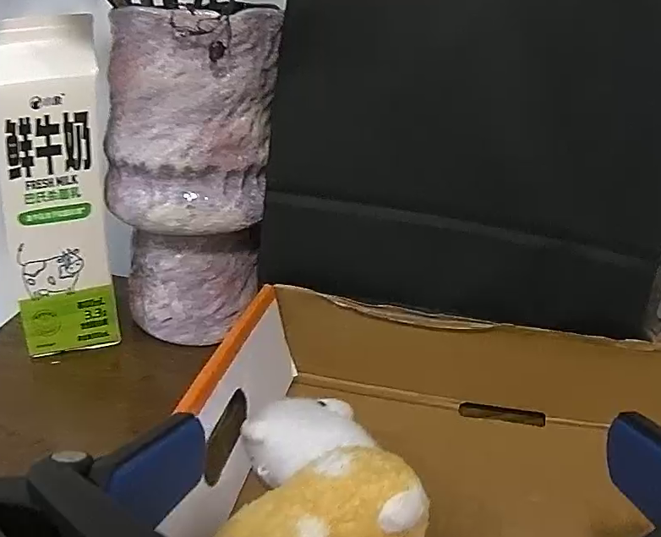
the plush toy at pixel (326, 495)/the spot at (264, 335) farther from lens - The spot at (264, 335).
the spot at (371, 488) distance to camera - 26.2 cm.
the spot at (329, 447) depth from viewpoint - 29.2 cm.
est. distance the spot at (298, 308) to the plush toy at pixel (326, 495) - 16.5 cm.
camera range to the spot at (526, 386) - 39.4 cm.
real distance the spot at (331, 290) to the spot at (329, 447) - 14.2 cm.
